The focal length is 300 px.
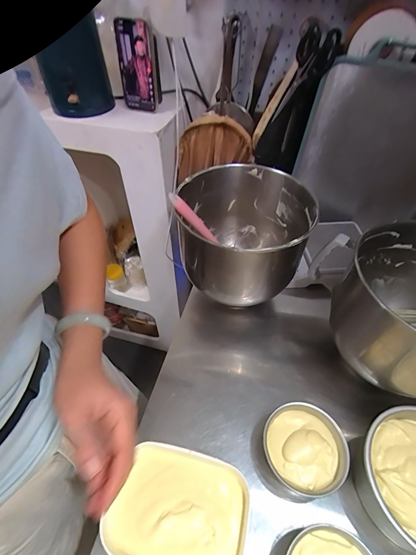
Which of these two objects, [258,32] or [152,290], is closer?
[258,32]

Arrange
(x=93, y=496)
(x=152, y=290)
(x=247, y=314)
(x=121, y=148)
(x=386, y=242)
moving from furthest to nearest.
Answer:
(x=152, y=290) → (x=121, y=148) → (x=247, y=314) → (x=386, y=242) → (x=93, y=496)

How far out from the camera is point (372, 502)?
0.386 m

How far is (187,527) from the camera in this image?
344 millimetres

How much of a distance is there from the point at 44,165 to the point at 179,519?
412 mm

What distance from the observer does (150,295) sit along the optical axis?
107.1 cm

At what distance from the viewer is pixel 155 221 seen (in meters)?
0.796

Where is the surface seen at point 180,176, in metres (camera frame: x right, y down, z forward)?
(-0.072, -0.260, 0.765)

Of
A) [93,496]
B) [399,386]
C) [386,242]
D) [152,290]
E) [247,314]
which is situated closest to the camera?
[93,496]

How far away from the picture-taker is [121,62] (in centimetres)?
64.0

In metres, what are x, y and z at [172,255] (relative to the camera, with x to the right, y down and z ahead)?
(-0.102, -0.065, 0.868)

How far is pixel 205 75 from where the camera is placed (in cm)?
75.8

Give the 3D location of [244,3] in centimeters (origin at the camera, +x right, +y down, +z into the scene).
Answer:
(7.9, -58.7, 63.8)

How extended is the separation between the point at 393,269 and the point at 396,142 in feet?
0.879

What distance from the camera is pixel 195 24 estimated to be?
71.1 centimetres

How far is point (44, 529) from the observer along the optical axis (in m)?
0.388

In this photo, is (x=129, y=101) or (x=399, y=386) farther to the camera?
(x=129, y=101)

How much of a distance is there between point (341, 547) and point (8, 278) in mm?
447

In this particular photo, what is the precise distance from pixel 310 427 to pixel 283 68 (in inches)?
30.20

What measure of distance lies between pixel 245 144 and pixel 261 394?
0.543 meters

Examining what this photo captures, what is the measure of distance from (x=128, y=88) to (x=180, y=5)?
19.5cm

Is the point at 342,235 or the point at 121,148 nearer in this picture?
the point at 342,235

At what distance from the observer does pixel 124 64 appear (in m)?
0.642
